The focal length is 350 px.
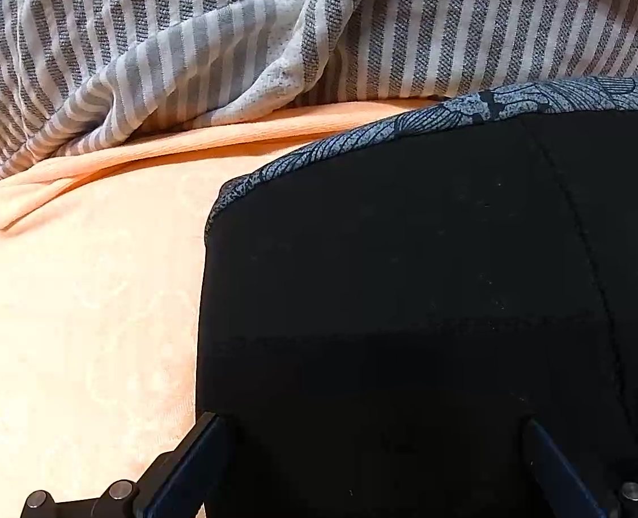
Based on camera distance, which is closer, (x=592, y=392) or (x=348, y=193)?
(x=592, y=392)

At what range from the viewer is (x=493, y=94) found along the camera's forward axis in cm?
10.6

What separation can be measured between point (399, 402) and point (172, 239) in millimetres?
156

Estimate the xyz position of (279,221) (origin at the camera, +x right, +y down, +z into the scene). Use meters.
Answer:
(-0.014, -0.013, 0.123)

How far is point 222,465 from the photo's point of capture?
0.299 ft

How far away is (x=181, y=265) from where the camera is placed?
0.598 feet

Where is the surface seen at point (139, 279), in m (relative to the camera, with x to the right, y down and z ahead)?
(-0.102, 0.008, 0.179)

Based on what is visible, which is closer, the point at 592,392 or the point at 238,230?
the point at 592,392

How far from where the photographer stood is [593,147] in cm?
9.0

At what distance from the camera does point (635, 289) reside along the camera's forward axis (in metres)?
0.071

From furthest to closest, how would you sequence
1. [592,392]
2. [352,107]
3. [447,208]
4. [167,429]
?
1. [352,107]
2. [167,429]
3. [447,208]
4. [592,392]

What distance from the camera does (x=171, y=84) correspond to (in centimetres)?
17.4

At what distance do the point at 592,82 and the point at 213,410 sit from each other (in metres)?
0.194

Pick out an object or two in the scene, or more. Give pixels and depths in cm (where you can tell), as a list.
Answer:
- peach blanket (60, 325)
- grey-and-white striped duvet (315, 30): 13.8 cm
- black pants (417, 336): 9.4 cm
- blue-grey patterned waistband (446, 115): 11.0 cm

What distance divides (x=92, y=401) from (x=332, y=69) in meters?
0.226

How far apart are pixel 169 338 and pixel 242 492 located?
94 mm

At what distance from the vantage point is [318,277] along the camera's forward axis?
0.111m

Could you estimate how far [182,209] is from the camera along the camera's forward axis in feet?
0.650
